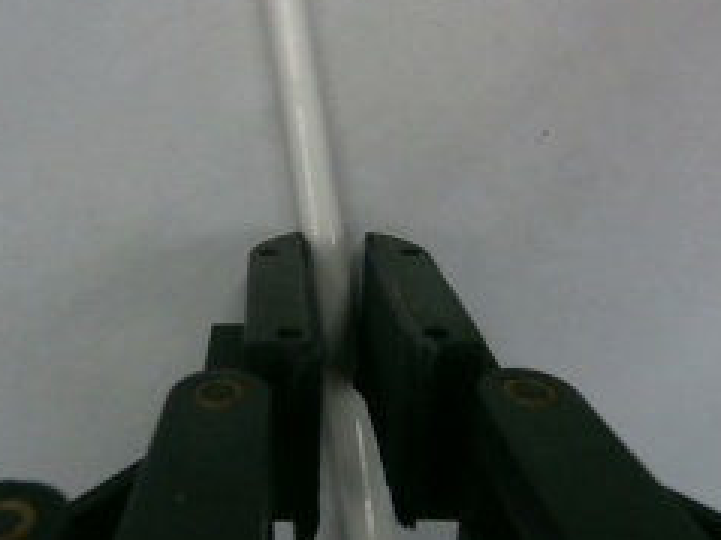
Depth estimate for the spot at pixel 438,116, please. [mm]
111 millimeters
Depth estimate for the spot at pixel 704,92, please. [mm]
120 millimeters
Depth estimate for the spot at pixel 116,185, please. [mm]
101 millimeters
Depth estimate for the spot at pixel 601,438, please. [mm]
65 millimeters
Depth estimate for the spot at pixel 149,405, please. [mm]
106 millimeters
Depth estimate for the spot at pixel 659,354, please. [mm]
125 millimeters
